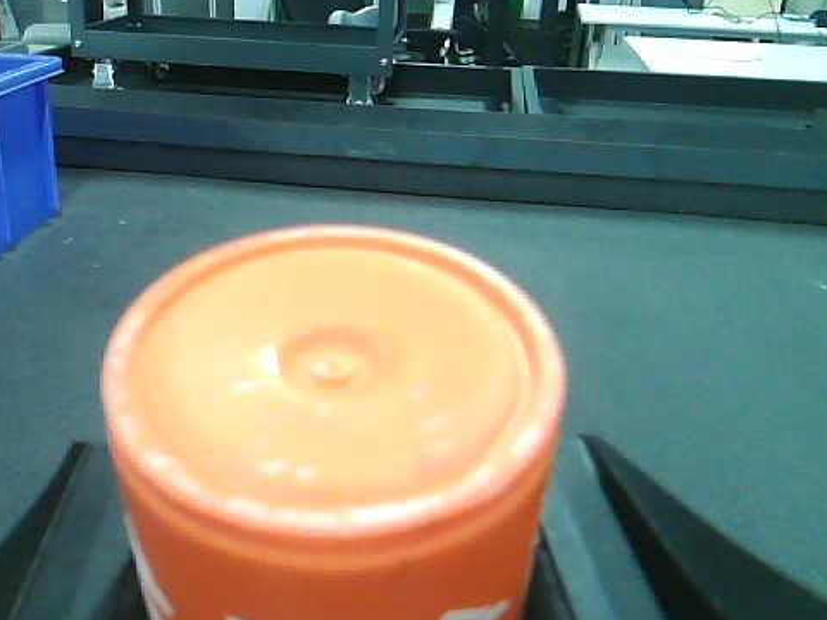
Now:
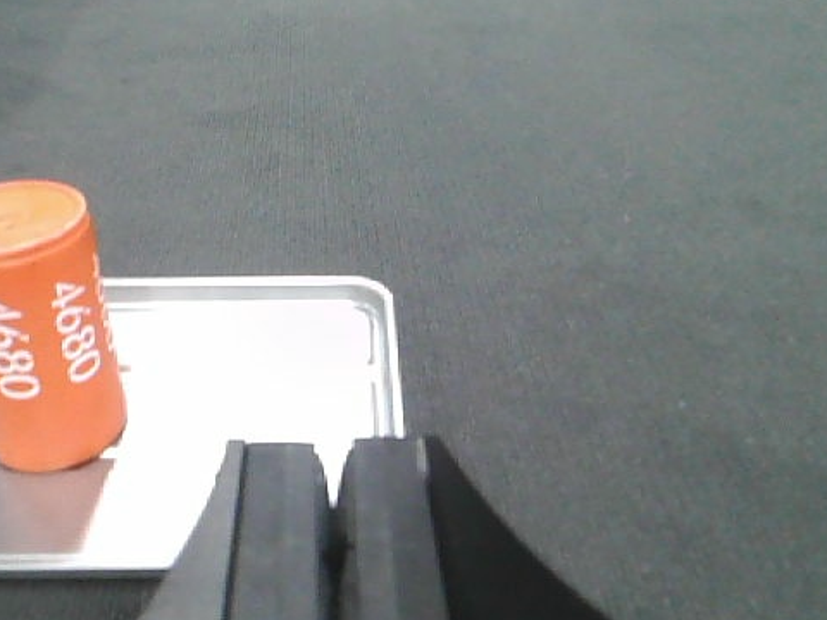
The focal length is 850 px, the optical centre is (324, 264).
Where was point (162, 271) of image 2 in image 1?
hidden
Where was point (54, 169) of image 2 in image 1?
hidden
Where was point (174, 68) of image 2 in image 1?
hidden
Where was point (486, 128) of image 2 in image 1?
[613, 440]
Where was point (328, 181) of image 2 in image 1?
hidden
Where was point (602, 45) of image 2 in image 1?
[732, 354]
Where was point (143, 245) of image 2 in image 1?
hidden
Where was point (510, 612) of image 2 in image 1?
on the gripper
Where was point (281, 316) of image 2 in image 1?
out of view
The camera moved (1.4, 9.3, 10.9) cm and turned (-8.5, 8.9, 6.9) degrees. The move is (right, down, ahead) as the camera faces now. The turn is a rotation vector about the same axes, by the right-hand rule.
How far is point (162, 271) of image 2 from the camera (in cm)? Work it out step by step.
Same point in image 1: hidden, so can't triangulate
Depth by eye ≈ 38.1 cm
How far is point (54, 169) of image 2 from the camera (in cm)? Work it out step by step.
Same point in image 1: hidden, so can't triangulate
Depth by eye ≈ 46.7 cm
